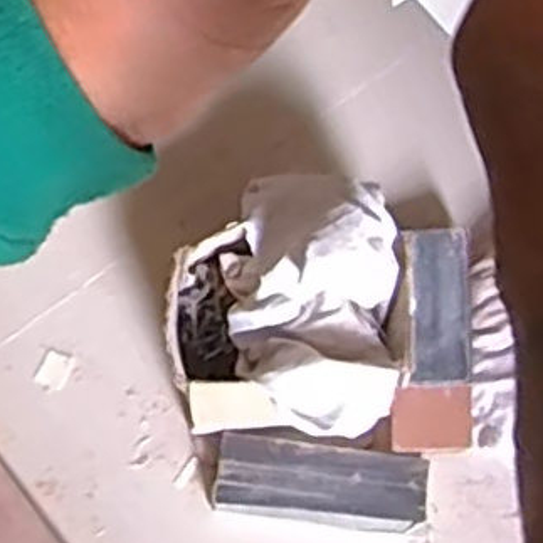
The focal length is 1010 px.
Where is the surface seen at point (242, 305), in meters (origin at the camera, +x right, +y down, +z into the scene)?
(-0.018, 0.021, 0.625)

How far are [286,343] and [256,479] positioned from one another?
92 mm

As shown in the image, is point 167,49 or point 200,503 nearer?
point 167,49

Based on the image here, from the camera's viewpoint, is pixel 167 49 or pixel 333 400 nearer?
pixel 167 49

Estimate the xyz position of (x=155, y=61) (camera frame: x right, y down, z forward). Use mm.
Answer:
(-23, -41, 201)

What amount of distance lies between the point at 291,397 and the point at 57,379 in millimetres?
167

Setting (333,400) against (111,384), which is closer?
(333,400)

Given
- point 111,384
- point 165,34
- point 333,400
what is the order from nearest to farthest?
point 165,34, point 333,400, point 111,384

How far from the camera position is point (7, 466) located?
2.131ft

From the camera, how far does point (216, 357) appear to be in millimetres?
641

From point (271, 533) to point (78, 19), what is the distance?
50.7 cm

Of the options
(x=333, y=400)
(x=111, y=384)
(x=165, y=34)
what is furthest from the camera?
(x=111, y=384)

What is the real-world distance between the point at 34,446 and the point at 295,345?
0.619ft

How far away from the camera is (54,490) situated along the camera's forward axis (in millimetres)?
648

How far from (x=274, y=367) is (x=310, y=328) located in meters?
0.03

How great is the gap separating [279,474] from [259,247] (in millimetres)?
146

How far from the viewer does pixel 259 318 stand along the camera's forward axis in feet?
2.04

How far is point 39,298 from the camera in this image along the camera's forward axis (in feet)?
2.23

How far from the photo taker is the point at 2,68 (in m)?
0.20

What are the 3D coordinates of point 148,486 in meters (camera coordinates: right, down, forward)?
(-0.081, 0.142, 0.655)

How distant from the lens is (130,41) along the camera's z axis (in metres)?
0.20

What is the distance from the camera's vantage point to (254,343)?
632 millimetres

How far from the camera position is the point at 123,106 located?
0.21 meters
